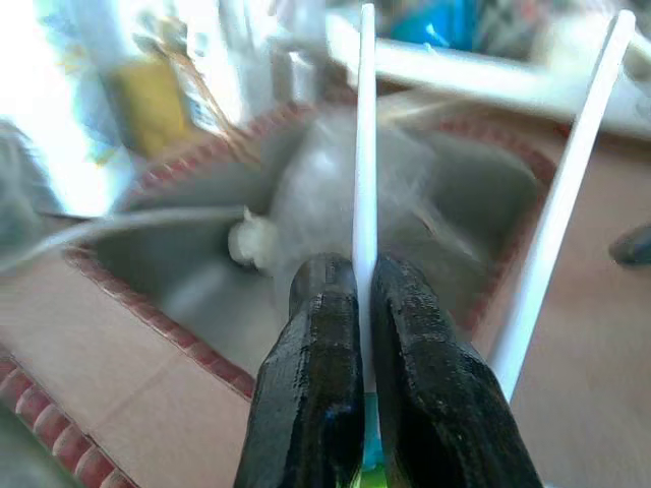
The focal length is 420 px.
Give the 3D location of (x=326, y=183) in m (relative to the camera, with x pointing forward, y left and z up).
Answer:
(0.517, 0.003, 0.072)

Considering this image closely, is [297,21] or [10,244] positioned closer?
[10,244]

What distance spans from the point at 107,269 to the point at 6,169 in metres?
0.095

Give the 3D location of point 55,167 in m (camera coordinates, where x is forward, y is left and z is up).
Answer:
(0.334, 0.223, 0.060)

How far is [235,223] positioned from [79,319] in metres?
0.248

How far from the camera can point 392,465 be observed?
0.205ft

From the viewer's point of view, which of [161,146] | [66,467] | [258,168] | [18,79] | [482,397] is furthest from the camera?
[258,168]

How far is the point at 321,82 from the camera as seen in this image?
0.563 metres

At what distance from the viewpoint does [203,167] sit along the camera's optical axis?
0.443m

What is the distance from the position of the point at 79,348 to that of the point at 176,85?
0.976ft

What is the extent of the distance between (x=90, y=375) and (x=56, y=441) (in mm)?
37

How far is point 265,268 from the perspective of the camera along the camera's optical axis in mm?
526

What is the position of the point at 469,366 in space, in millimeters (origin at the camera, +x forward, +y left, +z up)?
(60, -21, -19)

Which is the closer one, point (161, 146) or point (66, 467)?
point (66, 467)

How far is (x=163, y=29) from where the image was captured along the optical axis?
0.426 metres

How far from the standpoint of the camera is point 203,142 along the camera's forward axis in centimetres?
47.3

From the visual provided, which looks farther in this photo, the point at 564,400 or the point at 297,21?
the point at 297,21

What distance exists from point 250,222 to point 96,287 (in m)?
0.239

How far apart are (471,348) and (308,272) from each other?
35mm

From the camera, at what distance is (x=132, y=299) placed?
0.957ft

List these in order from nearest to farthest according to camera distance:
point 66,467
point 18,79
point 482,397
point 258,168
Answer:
point 482,397 < point 66,467 < point 18,79 < point 258,168

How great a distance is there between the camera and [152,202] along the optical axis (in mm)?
401

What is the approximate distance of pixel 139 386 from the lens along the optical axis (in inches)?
9.40
